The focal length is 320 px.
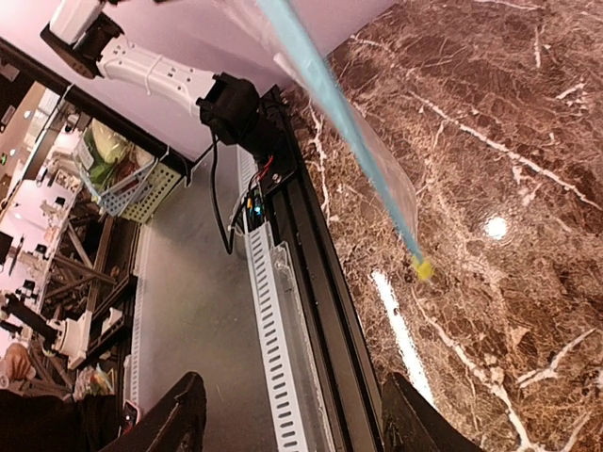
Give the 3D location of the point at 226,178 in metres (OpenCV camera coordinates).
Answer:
(-0.127, -0.092, 0.606)

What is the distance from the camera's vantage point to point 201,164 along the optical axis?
735mm

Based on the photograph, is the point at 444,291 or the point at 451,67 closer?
the point at 444,291

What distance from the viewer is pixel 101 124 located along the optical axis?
0.670 m

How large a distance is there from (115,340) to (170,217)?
32.5 centimetres

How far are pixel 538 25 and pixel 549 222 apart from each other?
0.280 metres

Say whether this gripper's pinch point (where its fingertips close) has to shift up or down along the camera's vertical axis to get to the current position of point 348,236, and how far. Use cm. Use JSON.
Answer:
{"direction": "up", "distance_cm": 4.1}

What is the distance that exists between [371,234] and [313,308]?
10.0cm

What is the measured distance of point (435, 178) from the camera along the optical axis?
0.305 meters

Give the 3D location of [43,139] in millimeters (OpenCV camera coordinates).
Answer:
(-697, -243, 696)

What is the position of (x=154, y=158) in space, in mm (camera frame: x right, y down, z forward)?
(-335, -164, 721)

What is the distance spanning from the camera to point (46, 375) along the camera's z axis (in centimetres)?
215.9

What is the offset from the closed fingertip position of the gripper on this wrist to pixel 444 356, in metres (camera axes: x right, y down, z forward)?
(0.122, 0.053, 0.134)

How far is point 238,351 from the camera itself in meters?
0.382

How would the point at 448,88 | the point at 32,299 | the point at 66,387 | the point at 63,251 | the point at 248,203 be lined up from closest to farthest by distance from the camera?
the point at 448,88 < the point at 248,203 < the point at 66,387 < the point at 32,299 < the point at 63,251

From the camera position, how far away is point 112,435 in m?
0.642

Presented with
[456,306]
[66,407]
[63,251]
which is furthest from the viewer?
[63,251]

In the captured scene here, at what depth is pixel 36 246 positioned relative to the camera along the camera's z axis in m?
2.701

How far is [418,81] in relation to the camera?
1.240ft

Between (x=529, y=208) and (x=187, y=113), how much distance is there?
2.207 ft

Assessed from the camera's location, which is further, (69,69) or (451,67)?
(69,69)

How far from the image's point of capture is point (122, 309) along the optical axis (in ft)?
2.332

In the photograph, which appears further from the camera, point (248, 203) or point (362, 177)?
point (248, 203)

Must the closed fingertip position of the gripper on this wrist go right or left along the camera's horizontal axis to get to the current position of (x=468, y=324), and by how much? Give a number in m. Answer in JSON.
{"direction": "right", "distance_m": 0.141}

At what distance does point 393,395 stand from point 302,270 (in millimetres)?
291

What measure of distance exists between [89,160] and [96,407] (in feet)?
2.259

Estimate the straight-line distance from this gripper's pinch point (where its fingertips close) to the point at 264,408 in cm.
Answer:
26.9
